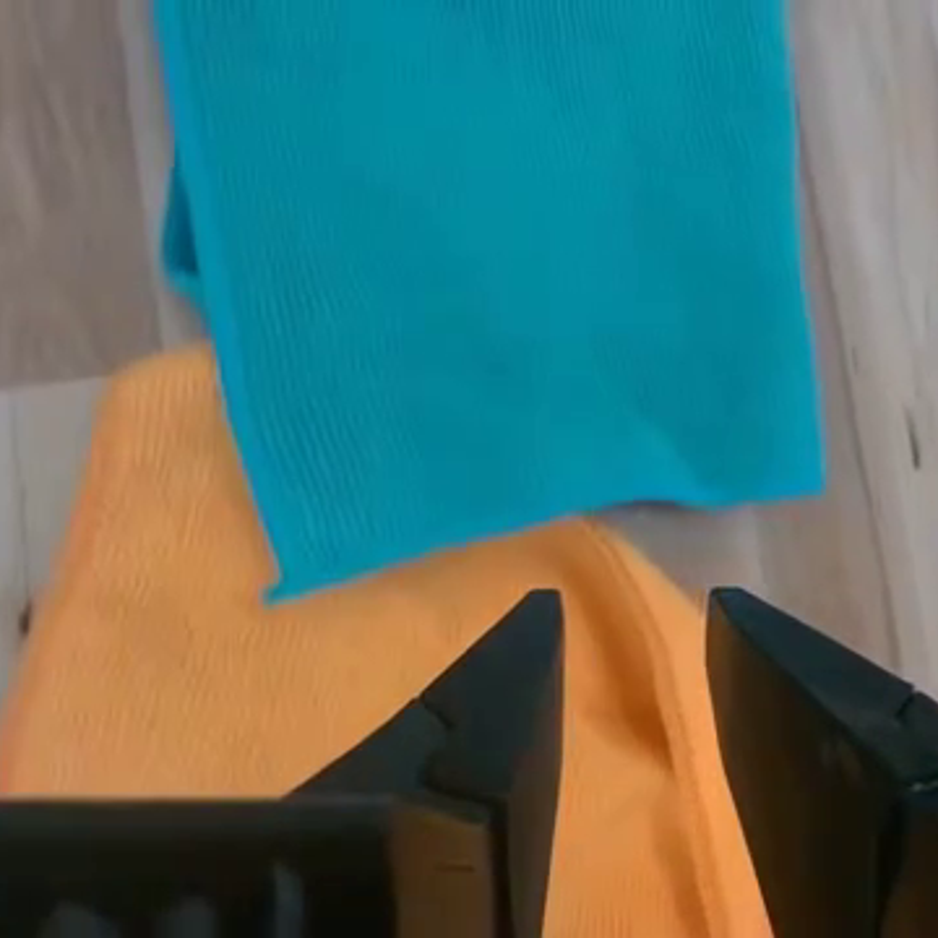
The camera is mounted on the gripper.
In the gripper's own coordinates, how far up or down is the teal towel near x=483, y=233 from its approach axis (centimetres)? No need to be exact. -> A correction of 4 cm up.
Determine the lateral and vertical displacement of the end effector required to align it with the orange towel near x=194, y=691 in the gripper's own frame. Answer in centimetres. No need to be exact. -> The gripper should go 9 cm left and 5 cm down.
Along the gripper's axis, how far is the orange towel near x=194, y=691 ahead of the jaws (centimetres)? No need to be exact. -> 5 cm ahead.
